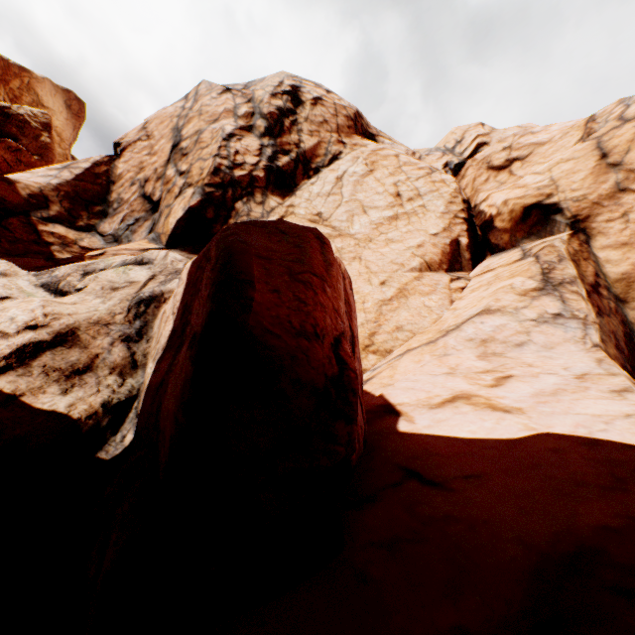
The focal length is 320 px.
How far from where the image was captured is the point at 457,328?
8758mm

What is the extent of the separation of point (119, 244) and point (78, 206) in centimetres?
355

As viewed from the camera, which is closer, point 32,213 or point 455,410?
point 455,410

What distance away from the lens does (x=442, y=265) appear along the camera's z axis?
45.5 ft

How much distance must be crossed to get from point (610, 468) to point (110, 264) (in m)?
10.5

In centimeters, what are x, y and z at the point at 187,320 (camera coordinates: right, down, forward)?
(-168, 4, 409)

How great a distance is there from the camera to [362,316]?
1112 centimetres

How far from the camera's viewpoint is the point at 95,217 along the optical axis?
65.1 ft

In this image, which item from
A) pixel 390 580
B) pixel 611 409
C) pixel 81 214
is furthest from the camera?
pixel 81 214

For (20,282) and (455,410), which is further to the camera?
(20,282)

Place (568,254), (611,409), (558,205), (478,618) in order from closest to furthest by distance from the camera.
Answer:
1. (478,618)
2. (611,409)
3. (568,254)
4. (558,205)

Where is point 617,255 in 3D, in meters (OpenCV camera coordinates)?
(10.28, -2.12, 10.88)

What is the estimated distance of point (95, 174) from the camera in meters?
20.8

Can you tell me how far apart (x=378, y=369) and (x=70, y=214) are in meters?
20.6

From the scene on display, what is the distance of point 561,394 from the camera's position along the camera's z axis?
5.09 meters

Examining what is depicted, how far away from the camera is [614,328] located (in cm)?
930

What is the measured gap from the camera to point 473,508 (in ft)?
9.99

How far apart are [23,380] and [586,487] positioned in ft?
21.9

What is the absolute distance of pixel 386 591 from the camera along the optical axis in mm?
2445

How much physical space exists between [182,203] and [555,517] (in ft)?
59.3

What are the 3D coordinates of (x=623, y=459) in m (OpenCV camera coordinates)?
(3.23, 1.50, 3.35)

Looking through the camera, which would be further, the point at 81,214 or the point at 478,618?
the point at 81,214

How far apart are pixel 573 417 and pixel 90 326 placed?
740 centimetres
